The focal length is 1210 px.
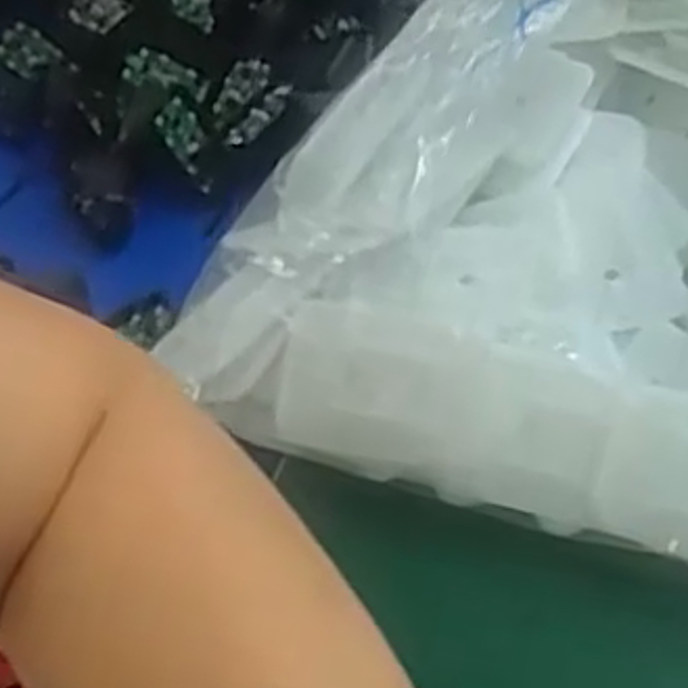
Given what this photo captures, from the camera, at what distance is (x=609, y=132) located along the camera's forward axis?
0.43 meters

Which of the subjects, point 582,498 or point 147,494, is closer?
point 147,494

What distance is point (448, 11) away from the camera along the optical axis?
440 mm

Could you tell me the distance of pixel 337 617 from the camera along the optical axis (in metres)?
0.28

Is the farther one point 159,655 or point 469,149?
point 469,149

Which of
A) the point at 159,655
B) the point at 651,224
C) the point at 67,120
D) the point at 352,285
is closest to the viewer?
the point at 159,655

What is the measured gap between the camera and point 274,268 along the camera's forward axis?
0.39m

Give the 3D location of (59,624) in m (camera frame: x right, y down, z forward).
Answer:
(-0.061, 0.061, 0.274)

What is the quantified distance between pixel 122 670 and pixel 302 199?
0.18m

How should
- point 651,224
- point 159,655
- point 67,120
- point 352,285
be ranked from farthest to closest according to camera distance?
point 67,120, point 651,224, point 352,285, point 159,655

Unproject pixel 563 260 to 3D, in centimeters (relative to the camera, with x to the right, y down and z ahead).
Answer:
(7.0, -2.7, 38.4)

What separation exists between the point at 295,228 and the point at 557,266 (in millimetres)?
85

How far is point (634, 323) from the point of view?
381mm

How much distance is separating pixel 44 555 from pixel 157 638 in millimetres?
32

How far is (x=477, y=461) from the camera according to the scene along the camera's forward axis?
34.5 centimetres

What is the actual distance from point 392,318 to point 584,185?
0.10m

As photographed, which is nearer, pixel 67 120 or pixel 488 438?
pixel 488 438

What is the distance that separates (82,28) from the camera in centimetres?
84.9

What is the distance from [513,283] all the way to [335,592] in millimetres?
127

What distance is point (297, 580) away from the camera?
0.929ft

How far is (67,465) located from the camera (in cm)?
27.9

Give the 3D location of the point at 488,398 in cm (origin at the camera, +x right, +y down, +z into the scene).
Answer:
(4.1, 1.6, 34.5)

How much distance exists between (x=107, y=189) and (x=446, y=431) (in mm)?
425
